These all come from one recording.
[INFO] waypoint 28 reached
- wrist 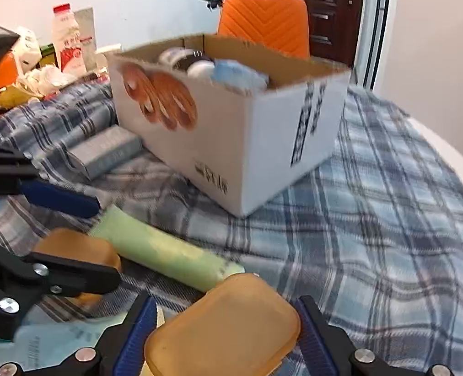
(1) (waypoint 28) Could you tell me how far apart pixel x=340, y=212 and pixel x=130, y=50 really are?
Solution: Estimated: 0.270 m.
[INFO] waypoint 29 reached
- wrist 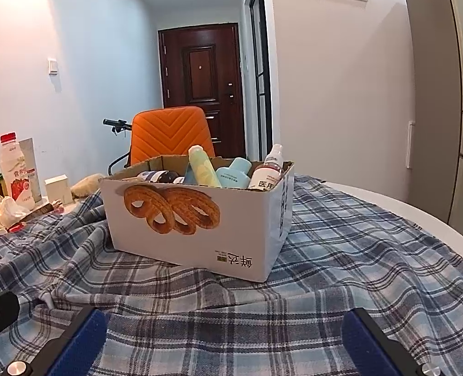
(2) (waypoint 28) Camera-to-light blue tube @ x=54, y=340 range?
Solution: 0.107 m.
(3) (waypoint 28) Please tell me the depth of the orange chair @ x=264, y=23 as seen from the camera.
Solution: Approximately 1.046 m.
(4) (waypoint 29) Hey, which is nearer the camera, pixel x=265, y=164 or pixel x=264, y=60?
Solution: That would be pixel x=265, y=164.
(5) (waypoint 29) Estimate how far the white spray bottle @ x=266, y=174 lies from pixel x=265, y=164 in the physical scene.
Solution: About 0.017 m apart.
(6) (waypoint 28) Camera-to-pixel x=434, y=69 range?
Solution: That's 1.108 m.
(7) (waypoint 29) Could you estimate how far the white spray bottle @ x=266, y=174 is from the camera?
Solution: Roughly 0.300 m.
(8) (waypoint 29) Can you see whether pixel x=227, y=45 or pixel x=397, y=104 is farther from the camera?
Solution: Pixel x=227, y=45 lies farther out.
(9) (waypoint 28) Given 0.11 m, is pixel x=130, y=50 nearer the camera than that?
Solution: no
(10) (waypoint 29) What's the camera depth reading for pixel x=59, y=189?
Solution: 0.548 m or so.
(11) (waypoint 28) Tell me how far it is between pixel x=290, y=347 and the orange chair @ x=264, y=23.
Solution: They're about 1.230 m apart.
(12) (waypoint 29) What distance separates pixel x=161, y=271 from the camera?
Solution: 0.282 m from the camera.
